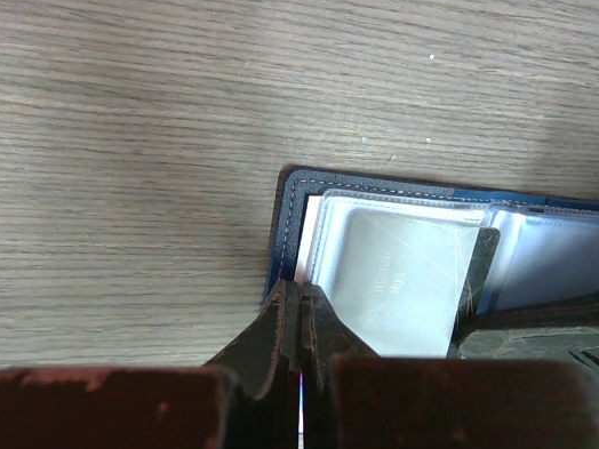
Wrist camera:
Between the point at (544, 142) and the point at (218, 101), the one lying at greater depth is the point at (544, 142).
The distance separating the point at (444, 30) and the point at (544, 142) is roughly 0.059 m.
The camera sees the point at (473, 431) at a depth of 0.030 m.
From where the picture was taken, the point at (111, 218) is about 0.131 m away.
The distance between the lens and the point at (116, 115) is 0.121 m.
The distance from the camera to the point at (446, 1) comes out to 0.133 m.
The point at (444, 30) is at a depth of 0.136 m.
